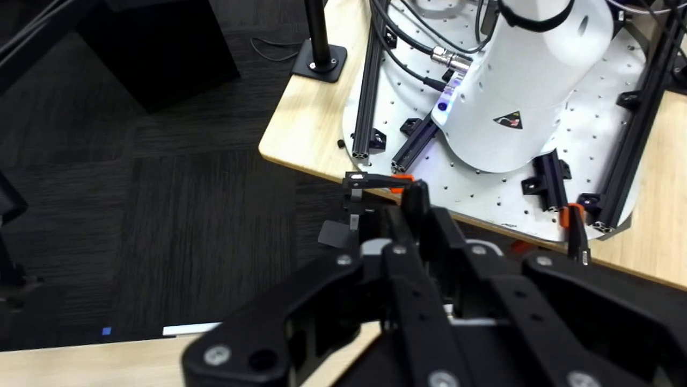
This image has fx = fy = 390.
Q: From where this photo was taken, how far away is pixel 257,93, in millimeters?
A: Roughly 1601 millimeters.
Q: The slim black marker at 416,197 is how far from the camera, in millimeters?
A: Its depth is about 161 millimeters.
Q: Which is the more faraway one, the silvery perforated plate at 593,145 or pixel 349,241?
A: Pixel 349,241 is further.
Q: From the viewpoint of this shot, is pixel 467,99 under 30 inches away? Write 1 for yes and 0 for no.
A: 1
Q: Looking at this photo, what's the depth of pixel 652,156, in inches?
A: It's 24.7 inches away.
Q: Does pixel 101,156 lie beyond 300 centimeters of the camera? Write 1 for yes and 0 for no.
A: 0
